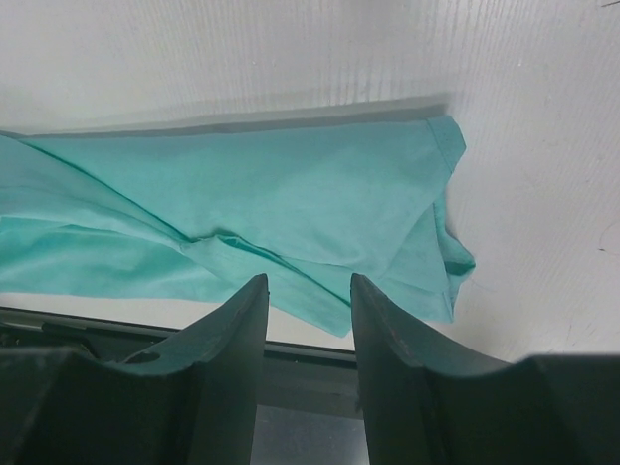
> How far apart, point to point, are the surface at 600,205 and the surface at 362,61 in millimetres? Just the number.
194
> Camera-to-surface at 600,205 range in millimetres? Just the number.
268
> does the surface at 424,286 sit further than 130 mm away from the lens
Yes.
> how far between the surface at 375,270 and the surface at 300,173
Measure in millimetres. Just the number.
105
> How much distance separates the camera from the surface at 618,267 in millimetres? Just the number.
303
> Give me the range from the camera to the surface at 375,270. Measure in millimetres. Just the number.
310
